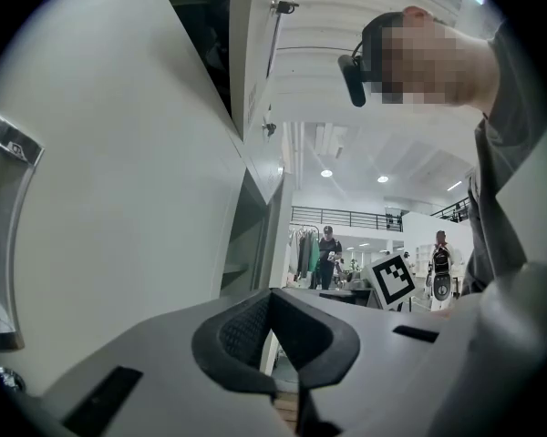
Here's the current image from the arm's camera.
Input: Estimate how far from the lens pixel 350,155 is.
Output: roughly 418.0 cm
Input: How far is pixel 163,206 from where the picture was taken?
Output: roughly 11.2 cm
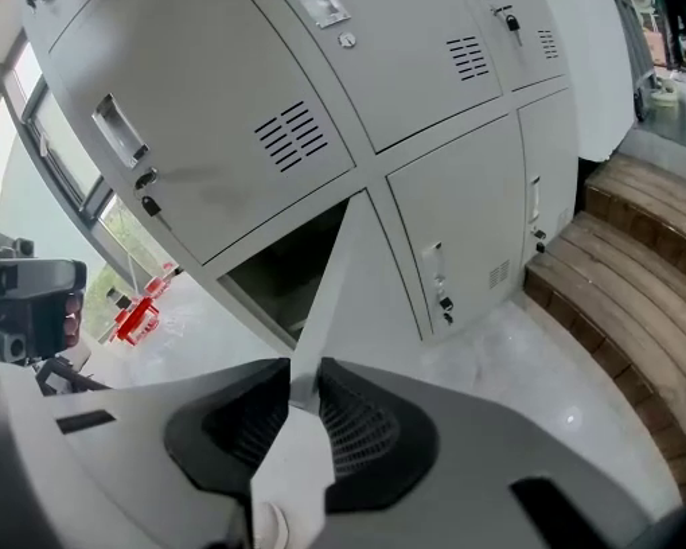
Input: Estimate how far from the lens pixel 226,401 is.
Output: roughly 5.8 cm
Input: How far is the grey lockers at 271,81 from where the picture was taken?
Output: roughly 15.7 cm
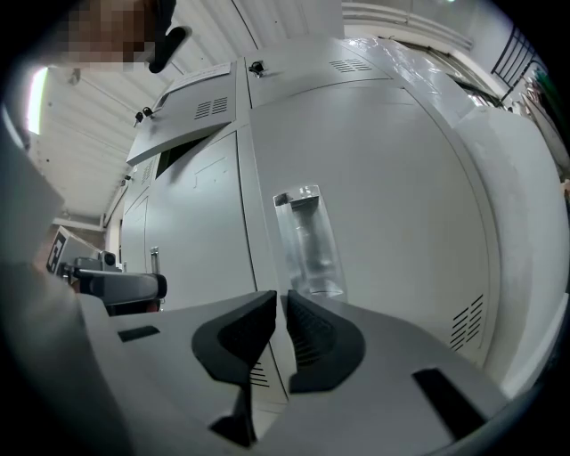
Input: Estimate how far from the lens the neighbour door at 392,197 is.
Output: roughly 11.1 cm
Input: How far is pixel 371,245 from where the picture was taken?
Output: roughly 12.4 cm
